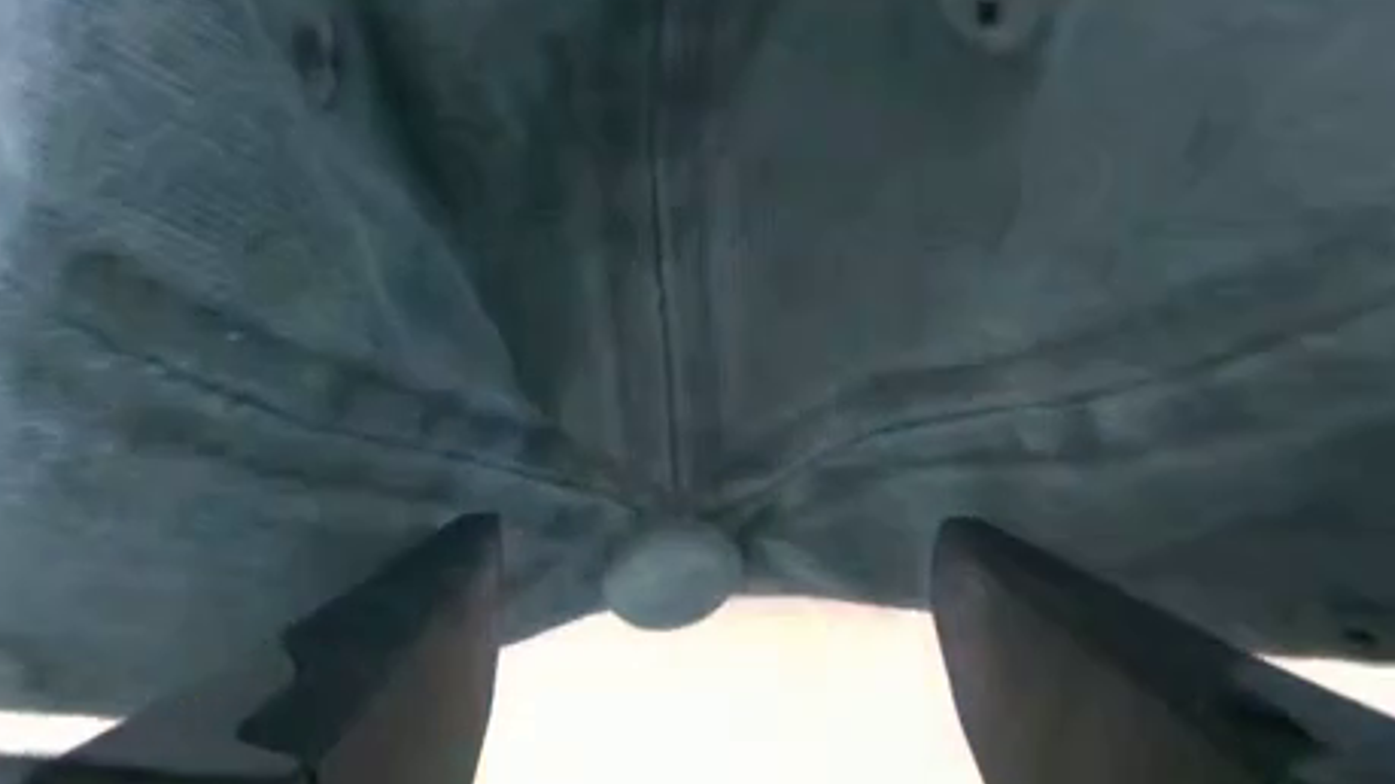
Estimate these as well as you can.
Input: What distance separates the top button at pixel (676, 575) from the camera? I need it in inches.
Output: 4.6
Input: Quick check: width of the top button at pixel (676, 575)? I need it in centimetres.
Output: 1.6
